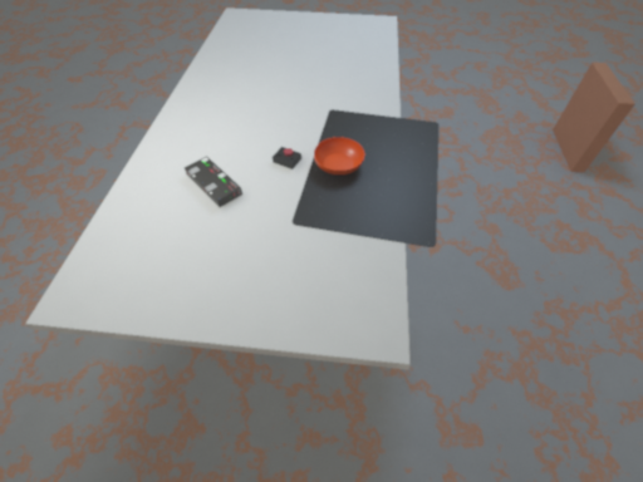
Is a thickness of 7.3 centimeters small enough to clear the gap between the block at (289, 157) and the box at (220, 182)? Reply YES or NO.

YES.

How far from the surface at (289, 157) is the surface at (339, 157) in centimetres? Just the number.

15.1

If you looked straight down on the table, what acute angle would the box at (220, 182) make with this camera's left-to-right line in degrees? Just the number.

48

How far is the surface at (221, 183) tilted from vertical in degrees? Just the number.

90

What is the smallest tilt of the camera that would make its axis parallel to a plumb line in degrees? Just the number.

38

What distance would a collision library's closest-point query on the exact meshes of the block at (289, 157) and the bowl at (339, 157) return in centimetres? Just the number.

4.2

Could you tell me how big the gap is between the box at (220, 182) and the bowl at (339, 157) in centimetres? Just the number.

22.3

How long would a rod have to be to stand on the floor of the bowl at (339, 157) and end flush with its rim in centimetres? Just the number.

3.8

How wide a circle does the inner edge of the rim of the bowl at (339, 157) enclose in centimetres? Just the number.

14.4

